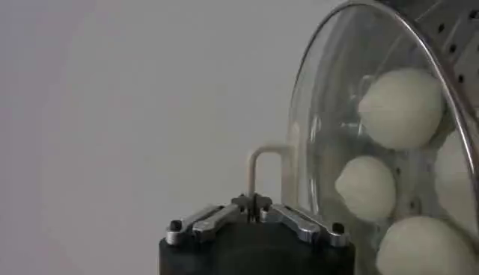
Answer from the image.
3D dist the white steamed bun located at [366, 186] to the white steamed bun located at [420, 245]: 3.4 inches
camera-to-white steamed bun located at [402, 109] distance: 8.3 inches
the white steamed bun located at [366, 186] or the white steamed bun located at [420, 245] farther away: The white steamed bun located at [366, 186]
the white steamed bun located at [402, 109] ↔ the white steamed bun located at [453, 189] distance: 3.3 inches
